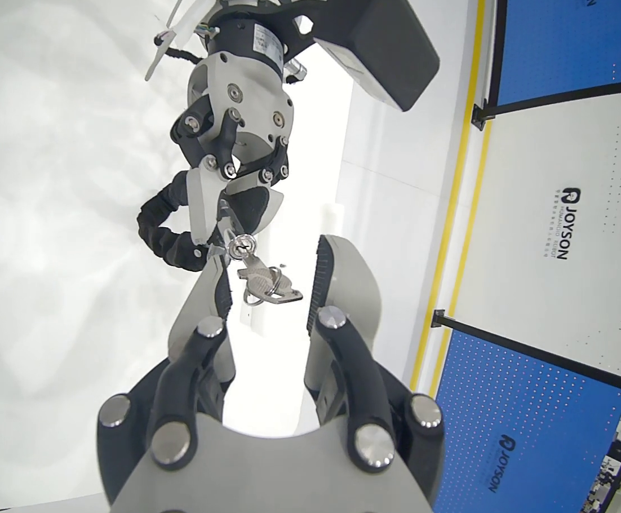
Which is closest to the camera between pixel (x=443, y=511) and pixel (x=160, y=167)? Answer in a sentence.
Checking pixel (x=443, y=511) against pixel (x=160, y=167), the one with less depth is pixel (x=160, y=167).
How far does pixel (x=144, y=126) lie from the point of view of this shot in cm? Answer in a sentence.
Pixel (x=144, y=126) sits 35.9 centimeters from the camera.
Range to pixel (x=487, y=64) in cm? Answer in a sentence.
The photo places pixel (x=487, y=64) at a depth of 195.7 centimeters.
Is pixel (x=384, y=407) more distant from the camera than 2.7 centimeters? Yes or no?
yes
